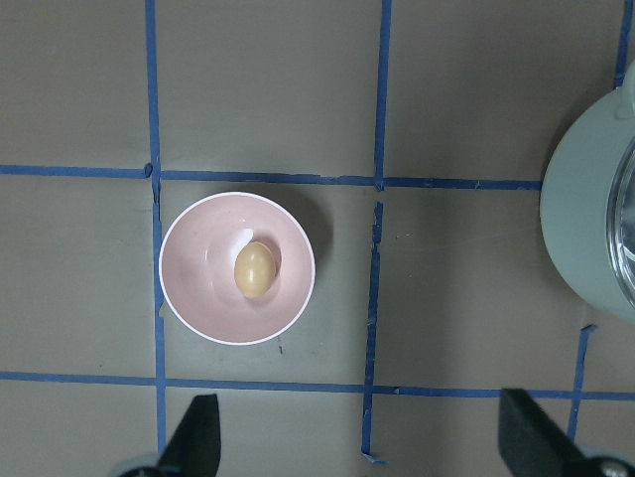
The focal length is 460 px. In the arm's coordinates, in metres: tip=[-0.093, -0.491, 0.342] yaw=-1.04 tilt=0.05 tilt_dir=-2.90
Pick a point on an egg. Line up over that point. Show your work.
Egg: at (254, 267)
Going straight down, the gripper lands at: (336, 243)
Gap right in the image: about -0.084 m
Gap up in the image: about -0.019 m
Image right, in the arm's axes = (cos(yaw), sin(yaw)) = (cos(-1.04), sin(-1.04)) = (0.506, -0.862)
Image up, in the arm's axes = (-sin(yaw), cos(yaw)) = (0.862, 0.506)
Move = gap right * image right + gap up * image up = -0.084 * (0.506, -0.862) + (-0.019) * (0.862, 0.506) = (-0.059, 0.063) m
New position = tip + move = (-0.093, -0.491) + (-0.059, 0.063) = (-0.152, -0.428) m
Distance to move = sqrt((-0.059)^2 + 0.063^2) = 0.086 m
Lined up before moving (within 0.02 m)? 0.086 >= 0.02, so no
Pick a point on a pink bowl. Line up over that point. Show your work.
Pink bowl: at (205, 238)
Going straight down, the gripper lands at: (336, 243)
Gap right in the image: about -0.140 m
Gap up in the image: about 0.008 m
Image right, in the arm's axes = (cos(yaw), sin(yaw)) = (cos(-1.04), sin(-1.04)) = (0.506, -0.862)
Image up, in the arm's axes = (-sin(yaw), cos(yaw)) = (0.862, 0.506)
Move = gap right * image right + gap up * image up = -0.140 * (0.506, -0.862) + 0.008 * (0.862, 0.506) = (-0.064, 0.125) m
New position = tip + move = (-0.093, -0.491) + (-0.064, 0.125) = (-0.157, -0.366) m
Distance to move = sqrt((-0.064)^2 + 0.125^2) = 0.140 m
Lined up before moving (within 0.02 m)? 0.140 >= 0.02, so no
